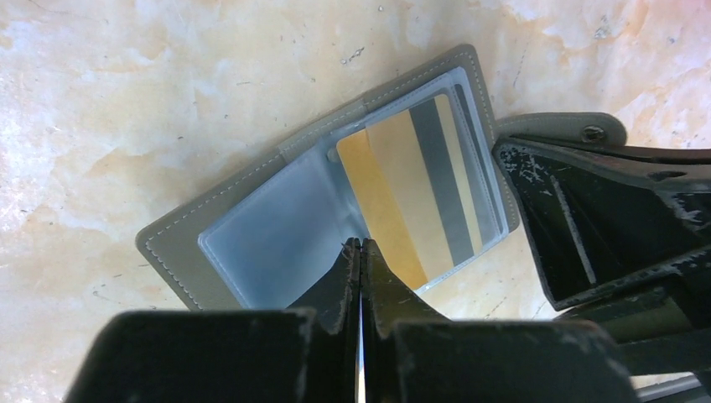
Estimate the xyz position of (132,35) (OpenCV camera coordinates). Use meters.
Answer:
(-0.077, -0.056, 0.120)

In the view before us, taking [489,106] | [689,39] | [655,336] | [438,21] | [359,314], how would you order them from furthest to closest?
[689,39], [489,106], [438,21], [655,336], [359,314]

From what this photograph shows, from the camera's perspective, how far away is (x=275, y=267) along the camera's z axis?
15.5 centimetres

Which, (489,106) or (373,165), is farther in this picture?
(489,106)

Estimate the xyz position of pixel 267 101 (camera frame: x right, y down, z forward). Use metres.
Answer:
(-0.037, -0.039, 0.142)

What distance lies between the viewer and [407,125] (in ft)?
0.53

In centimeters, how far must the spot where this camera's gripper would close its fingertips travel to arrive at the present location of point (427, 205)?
4.3

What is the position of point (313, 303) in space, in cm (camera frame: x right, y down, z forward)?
(-1.1, 2.4, 8.4)

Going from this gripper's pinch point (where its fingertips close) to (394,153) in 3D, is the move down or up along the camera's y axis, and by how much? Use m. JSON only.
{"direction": "up", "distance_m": 0.041}

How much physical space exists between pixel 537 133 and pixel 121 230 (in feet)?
0.60

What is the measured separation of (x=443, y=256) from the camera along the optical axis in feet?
0.60

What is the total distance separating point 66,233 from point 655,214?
0.667ft

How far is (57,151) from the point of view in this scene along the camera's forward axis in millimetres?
122

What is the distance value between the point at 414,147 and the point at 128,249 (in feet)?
0.41

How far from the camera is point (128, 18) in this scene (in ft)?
0.39

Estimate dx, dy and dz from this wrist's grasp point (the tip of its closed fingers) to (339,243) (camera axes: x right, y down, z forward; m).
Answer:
(-0.010, -0.001, 0.013)

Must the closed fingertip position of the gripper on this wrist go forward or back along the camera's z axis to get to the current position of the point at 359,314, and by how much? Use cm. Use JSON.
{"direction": "back", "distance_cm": 6.6}

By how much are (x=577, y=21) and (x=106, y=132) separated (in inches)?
8.61

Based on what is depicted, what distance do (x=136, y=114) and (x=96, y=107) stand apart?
1.2 centimetres

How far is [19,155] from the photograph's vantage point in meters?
0.12

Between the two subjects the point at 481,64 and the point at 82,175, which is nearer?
the point at 82,175

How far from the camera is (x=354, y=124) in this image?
15.4 cm

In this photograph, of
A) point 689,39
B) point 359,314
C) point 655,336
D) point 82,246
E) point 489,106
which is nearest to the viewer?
point 359,314

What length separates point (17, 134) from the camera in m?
0.12

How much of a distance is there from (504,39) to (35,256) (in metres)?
0.21

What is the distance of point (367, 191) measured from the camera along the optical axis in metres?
0.16

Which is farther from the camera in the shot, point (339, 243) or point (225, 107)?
point (339, 243)
